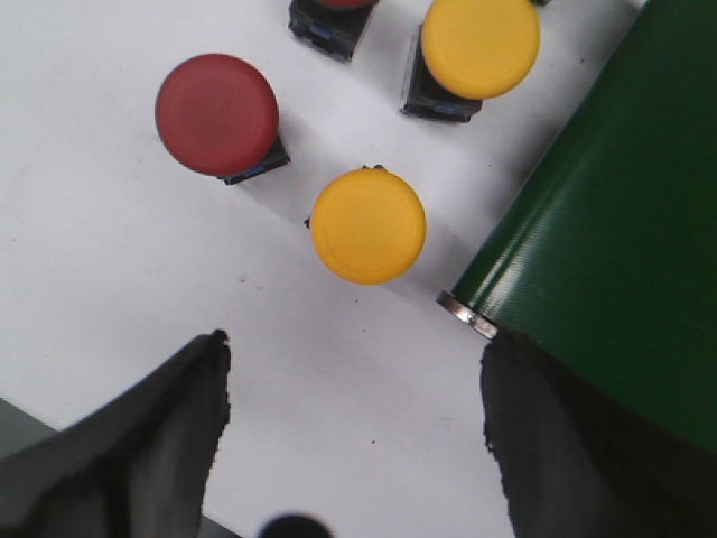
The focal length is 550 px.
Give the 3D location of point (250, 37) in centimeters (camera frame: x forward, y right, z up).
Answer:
(24.7, -4.9, 9.3)

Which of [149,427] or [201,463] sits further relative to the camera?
[201,463]

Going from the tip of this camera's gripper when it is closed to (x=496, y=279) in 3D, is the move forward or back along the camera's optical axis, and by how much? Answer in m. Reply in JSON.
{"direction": "forward", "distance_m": 0.074}

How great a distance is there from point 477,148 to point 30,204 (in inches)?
7.95

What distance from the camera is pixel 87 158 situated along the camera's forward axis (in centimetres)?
24.7

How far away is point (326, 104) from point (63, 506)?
21.7cm

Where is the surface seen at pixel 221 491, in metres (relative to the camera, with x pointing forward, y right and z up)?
(0.265, -0.066, -0.117)

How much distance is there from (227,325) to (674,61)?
20.7cm

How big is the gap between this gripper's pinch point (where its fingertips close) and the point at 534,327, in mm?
97

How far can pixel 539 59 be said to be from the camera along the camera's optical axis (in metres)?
0.251

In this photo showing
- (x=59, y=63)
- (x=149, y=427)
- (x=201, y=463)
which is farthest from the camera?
(x=59, y=63)

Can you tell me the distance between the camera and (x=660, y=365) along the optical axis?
0.641 feet

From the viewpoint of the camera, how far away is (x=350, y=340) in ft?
0.859

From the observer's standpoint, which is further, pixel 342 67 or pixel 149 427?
pixel 342 67

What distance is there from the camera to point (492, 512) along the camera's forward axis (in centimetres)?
27.5

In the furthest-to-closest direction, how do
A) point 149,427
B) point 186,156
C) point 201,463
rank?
1. point 186,156
2. point 201,463
3. point 149,427

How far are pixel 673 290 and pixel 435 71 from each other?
112mm

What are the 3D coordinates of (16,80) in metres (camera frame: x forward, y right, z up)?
(0.242, -0.149, 0.072)

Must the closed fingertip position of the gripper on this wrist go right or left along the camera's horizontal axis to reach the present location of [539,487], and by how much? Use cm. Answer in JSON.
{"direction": "right", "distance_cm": 3.0}

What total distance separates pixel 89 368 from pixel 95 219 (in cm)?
6.8

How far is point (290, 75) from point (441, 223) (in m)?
0.096

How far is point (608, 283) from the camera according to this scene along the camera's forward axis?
19.2 cm

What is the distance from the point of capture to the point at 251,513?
0.267m

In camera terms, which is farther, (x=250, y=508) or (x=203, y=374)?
(x=250, y=508)

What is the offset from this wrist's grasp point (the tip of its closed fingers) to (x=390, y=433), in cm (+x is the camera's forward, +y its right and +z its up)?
(15.1, 1.5, -5.7)

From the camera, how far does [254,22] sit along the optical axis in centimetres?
24.7

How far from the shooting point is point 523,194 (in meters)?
0.196
